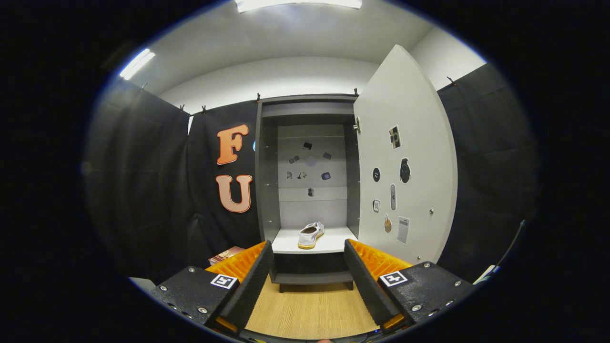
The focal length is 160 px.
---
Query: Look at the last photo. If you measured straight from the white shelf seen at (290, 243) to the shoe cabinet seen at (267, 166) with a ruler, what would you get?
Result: ~366 mm
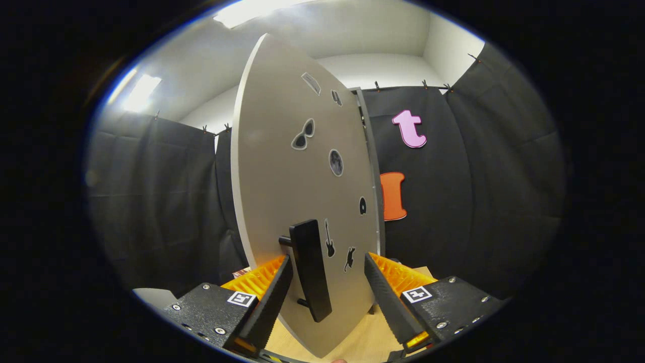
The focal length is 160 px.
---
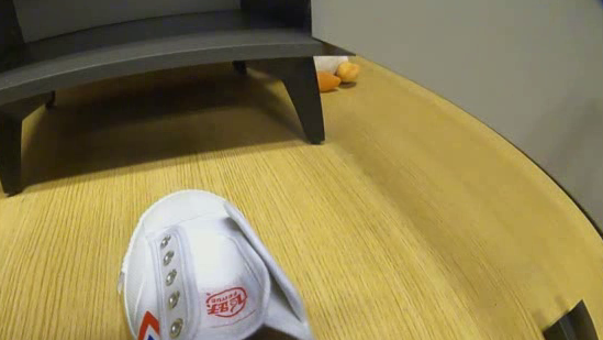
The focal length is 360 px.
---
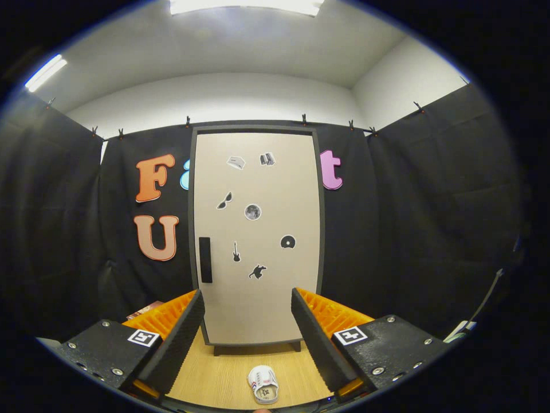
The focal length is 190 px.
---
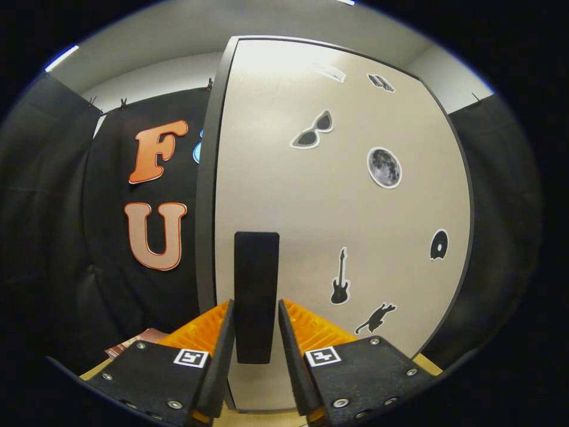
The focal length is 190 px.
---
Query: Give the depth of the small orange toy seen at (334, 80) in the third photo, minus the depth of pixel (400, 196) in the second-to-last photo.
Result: -445 mm
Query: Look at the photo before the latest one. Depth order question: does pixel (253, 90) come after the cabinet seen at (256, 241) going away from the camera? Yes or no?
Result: yes
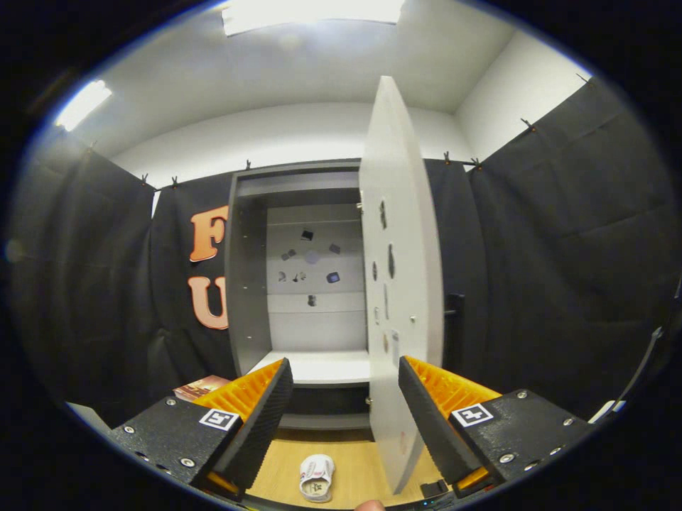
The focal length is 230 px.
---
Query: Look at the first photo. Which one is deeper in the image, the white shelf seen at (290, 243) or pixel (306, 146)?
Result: pixel (306, 146)
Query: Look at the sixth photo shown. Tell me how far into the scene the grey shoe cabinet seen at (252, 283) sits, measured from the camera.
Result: ~687 mm
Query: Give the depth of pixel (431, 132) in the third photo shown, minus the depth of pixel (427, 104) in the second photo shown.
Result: -341 mm
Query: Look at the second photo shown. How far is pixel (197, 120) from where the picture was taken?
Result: ~1882 mm
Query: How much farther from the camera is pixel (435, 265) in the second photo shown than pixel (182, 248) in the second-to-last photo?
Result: 177 mm
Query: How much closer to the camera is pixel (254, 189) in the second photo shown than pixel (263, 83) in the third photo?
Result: 421 mm
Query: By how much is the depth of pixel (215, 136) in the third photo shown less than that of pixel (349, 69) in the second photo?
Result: 934 mm
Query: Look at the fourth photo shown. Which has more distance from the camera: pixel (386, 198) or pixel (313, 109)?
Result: pixel (313, 109)
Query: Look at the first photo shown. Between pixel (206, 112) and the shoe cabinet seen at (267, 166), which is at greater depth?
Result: pixel (206, 112)
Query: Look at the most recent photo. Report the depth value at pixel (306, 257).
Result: ~848 mm
